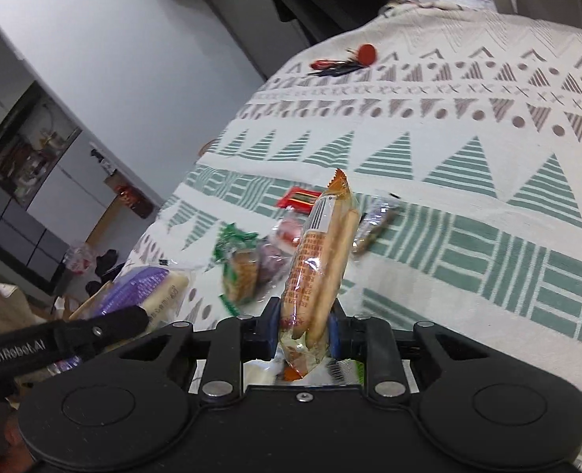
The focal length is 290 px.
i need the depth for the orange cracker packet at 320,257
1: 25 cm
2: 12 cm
2: 12 cm
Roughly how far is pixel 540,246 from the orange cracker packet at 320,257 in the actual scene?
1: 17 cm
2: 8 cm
1: 17 cm
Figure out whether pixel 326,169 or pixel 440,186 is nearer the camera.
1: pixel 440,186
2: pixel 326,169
1: pixel 440,186
